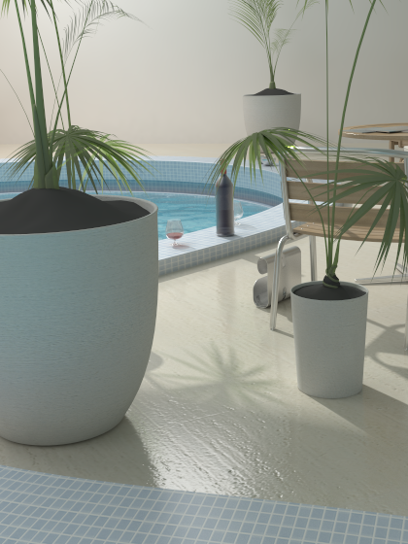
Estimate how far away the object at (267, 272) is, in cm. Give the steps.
Edges: (268, 251), (268, 307)
True size: about 25.0 cm
Size in pixels = 307 - 251 = 56 px
Focal length: about 860 px
Depth = focal length * true size / size in pixels = 860 * 25.0 / 56 = 383.9 cm
